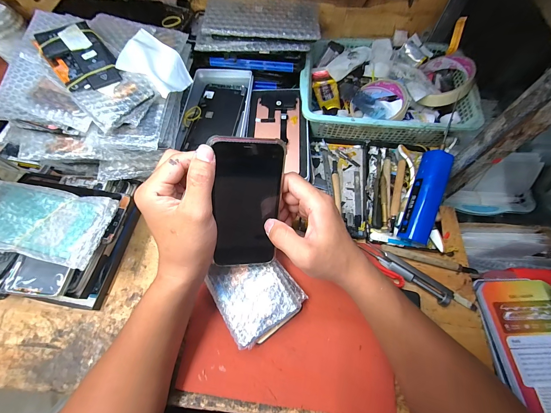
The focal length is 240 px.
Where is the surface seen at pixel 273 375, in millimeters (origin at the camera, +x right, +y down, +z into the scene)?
(-3, 201, 290)

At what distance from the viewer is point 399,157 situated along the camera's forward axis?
1.315ft

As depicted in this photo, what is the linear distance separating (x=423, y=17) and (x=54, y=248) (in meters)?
0.612

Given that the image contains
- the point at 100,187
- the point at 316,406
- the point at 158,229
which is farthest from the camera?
the point at 100,187

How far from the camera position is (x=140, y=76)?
0.955 ft

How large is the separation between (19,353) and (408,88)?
2.158 ft

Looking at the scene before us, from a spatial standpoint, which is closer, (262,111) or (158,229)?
(158,229)

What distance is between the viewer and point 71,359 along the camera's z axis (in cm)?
30.2

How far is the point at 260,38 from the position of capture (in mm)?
353

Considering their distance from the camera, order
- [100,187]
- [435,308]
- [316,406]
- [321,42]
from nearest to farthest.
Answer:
[316,406] → [435,308] → [100,187] → [321,42]

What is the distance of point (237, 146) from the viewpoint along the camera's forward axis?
233 mm

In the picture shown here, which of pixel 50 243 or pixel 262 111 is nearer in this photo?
pixel 50 243

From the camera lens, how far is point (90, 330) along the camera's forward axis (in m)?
0.317

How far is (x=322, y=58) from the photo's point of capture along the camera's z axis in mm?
433

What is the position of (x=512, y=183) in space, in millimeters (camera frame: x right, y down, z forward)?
(470, -45, 483)

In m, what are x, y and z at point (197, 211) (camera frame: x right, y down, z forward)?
(-0.067, 0.005, 0.209)

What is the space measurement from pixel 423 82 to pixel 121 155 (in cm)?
47.0

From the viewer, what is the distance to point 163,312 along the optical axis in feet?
0.758

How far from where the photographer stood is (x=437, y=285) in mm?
328

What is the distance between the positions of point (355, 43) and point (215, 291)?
0.468 m

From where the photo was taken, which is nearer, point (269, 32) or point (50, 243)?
point (50, 243)

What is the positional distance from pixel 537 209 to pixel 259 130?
57.2cm

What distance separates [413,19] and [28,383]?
0.740 m
